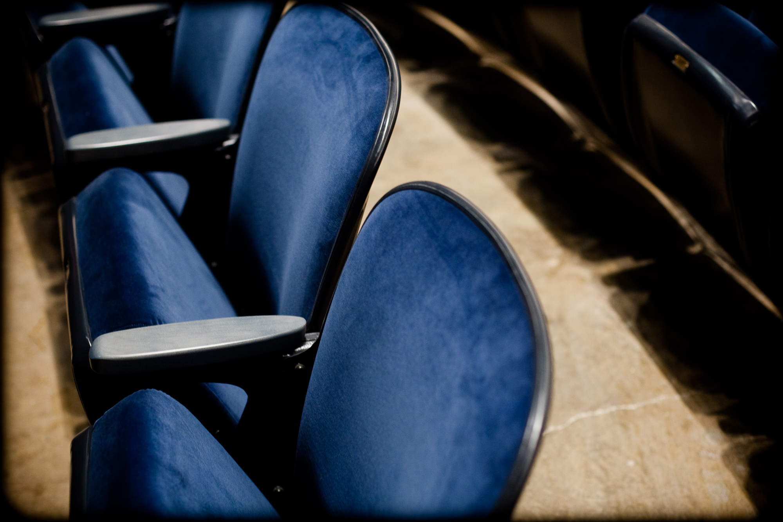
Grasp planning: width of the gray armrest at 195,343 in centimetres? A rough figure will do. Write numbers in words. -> six centimetres
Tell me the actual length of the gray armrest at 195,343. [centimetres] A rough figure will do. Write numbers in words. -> twenty-nine centimetres
